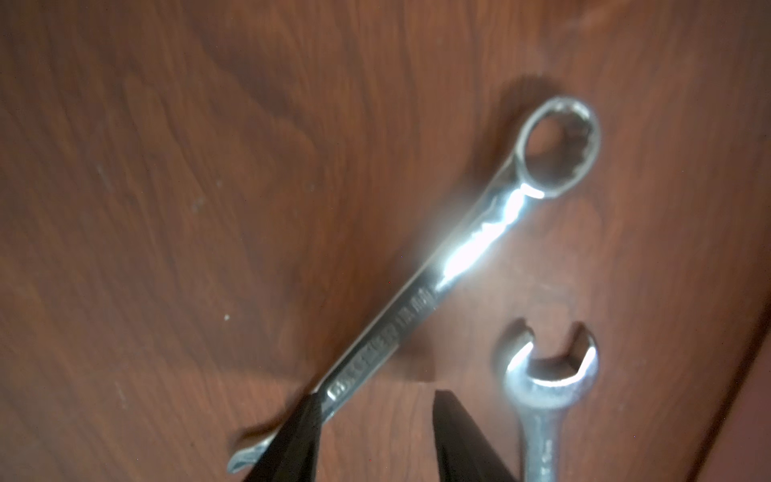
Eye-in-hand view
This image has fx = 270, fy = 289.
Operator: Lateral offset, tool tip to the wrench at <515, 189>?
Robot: right by 3.7 cm
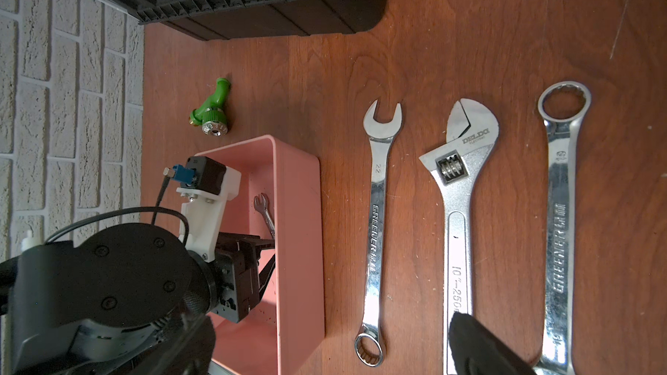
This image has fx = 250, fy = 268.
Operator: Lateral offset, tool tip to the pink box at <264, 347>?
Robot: left by 8.8 cm
